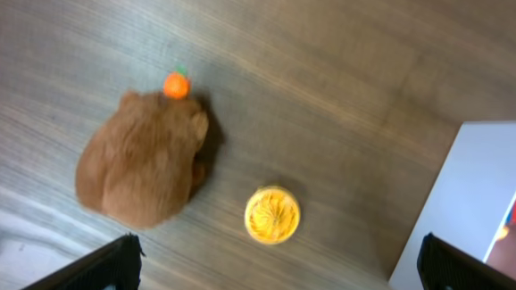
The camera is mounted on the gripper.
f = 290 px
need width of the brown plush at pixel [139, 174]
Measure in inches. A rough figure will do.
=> 4 inches or so.
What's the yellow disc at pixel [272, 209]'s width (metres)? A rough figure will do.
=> About 0.05 metres.
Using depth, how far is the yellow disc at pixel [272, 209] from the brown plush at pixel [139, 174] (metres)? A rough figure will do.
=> The distance is about 0.12 metres.
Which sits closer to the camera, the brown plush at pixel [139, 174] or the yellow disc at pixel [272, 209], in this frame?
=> The brown plush is in front.
